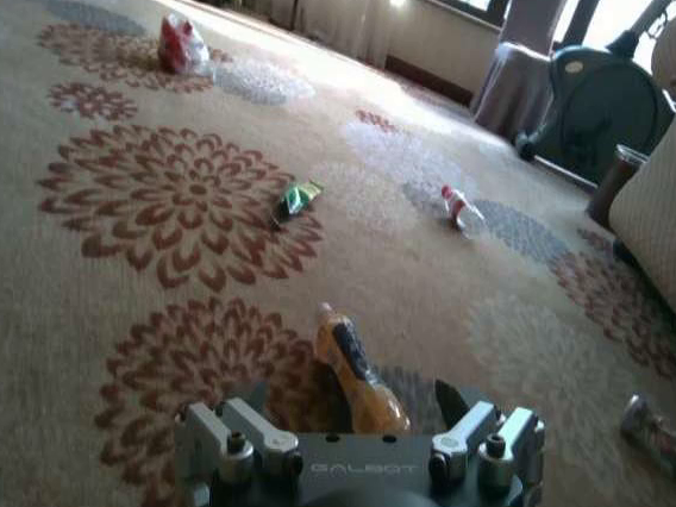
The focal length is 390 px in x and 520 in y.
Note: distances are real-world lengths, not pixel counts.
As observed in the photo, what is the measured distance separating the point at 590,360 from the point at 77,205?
104.0 centimetres

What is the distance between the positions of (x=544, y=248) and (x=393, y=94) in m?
1.405

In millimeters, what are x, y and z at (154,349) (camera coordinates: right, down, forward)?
(-243, 95, 503)

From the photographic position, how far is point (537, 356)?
78.3 cm

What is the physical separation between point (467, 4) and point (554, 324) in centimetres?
272.4

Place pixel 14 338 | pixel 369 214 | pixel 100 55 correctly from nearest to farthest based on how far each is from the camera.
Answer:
pixel 14 338, pixel 369 214, pixel 100 55

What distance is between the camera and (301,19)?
312.8 centimetres

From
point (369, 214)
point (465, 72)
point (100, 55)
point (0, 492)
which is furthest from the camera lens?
point (465, 72)

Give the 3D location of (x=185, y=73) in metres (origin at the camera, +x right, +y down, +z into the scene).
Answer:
(-0.551, -0.487, 1.387)

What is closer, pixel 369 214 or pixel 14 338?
pixel 14 338

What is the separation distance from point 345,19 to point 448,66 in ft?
2.784

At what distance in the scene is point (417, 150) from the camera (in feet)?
5.312

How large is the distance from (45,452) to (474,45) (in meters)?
3.226

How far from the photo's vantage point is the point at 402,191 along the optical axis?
1.222 meters

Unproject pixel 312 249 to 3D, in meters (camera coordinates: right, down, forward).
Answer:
(-0.054, -0.007, 0.803)

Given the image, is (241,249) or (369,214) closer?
(241,249)

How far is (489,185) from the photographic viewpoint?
158.2 cm

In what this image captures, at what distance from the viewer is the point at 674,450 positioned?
64.3 centimetres

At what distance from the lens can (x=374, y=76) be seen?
103.83 inches

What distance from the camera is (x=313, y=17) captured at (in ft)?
10.176

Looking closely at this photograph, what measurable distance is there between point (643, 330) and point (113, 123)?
1.420 metres

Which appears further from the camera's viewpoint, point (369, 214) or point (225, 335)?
point (369, 214)

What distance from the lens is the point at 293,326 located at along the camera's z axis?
618 millimetres
